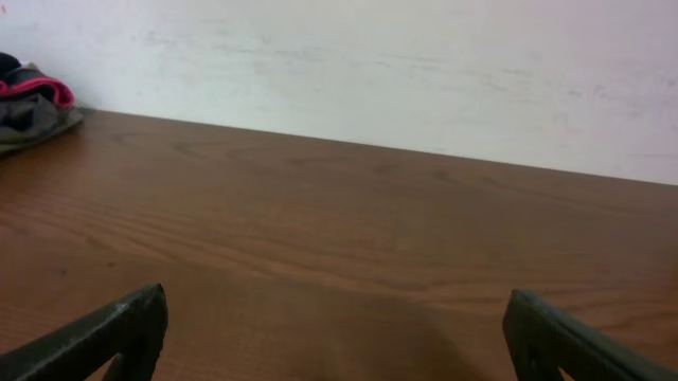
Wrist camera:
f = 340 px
depth to point <153, 338> - 8.9 cm
depth to point <66, 310> - 28.2 cm
depth to point <559, 115> - 54.1 cm
depth to point <390, 329> - 28.9 cm
depth to point <92, 262> - 33.1 cm
depth to point <300, 231> - 39.5 cm
point <153, 169> / point <92, 262> distance - 19.1 cm
camera range to point <153, 169> - 49.2 cm
